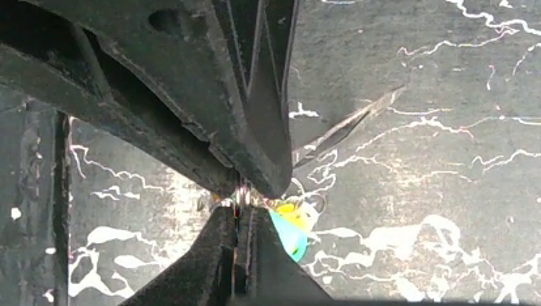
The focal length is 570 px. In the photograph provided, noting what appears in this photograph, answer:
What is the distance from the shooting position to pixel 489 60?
303 mm

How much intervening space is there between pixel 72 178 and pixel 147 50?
25.0cm

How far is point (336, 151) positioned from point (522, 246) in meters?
0.110

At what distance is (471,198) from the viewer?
0.302 meters

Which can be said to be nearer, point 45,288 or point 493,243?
point 493,243

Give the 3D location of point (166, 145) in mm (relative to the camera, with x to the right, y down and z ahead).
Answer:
(-23, -2, 124)

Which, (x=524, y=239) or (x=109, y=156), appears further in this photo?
(x=109, y=156)

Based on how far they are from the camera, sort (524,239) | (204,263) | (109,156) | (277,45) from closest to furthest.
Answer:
(204,263)
(277,45)
(524,239)
(109,156)

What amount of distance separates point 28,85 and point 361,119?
0.742 feet

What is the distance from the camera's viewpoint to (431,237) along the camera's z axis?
11.93 inches

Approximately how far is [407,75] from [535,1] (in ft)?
0.257

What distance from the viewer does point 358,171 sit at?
1.008ft

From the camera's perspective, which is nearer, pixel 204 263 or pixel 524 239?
pixel 204 263

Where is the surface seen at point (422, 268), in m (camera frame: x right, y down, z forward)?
(0.081, 0.062, 0.303)

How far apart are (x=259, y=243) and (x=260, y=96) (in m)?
0.037

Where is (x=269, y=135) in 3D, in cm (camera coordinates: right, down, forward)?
(0.0, -0.4, 13.7)

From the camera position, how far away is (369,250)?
0.305 metres

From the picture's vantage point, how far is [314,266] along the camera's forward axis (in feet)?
1.009

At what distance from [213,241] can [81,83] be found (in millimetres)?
40

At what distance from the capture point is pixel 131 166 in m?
0.318

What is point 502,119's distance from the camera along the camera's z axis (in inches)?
11.88

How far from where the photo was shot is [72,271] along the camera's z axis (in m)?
0.319

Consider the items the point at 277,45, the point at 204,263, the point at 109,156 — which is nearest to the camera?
the point at 204,263
